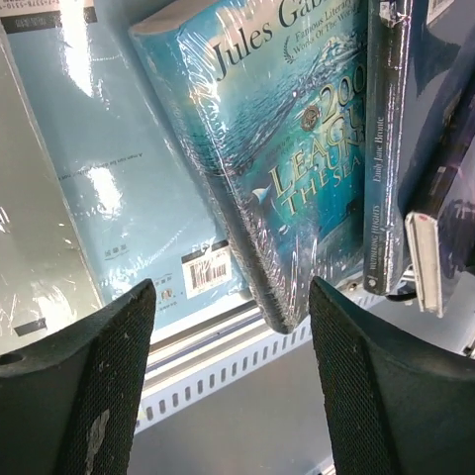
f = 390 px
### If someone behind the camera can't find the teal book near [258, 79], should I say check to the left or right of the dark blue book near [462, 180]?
left

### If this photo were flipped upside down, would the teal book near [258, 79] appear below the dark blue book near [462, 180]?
yes

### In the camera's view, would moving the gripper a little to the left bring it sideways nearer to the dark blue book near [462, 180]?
no

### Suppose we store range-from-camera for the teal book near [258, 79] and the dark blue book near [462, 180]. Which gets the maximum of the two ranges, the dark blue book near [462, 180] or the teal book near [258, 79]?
the dark blue book

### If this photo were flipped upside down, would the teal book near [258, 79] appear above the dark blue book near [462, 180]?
no

